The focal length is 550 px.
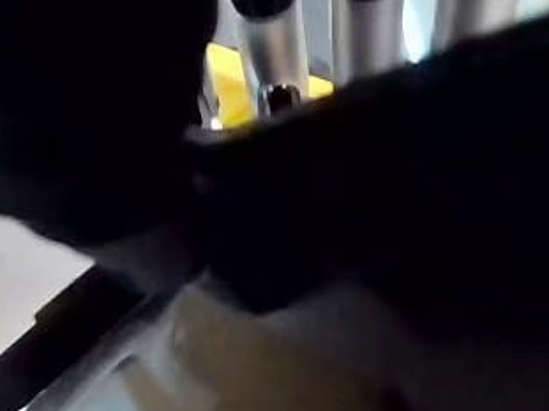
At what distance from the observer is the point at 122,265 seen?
0.288ft

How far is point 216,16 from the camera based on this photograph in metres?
0.068

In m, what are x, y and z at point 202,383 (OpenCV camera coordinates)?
(-0.011, 0.027, 0.086)

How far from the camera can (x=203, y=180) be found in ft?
0.264

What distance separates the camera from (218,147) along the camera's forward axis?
0.076 meters

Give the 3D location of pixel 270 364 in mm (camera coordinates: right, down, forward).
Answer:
(-1, 23, 81)

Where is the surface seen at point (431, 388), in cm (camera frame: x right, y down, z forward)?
(2.2, 2.5, 7.9)

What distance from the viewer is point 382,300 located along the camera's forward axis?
3.12 inches

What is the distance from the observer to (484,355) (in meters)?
0.073

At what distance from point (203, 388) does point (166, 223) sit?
2.6 centimetres

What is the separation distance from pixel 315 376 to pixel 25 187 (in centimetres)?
4.9

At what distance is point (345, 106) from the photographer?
0.066 metres

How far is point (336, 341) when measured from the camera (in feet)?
0.283

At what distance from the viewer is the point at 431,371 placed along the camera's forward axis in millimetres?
78

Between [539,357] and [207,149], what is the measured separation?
0.162 feet
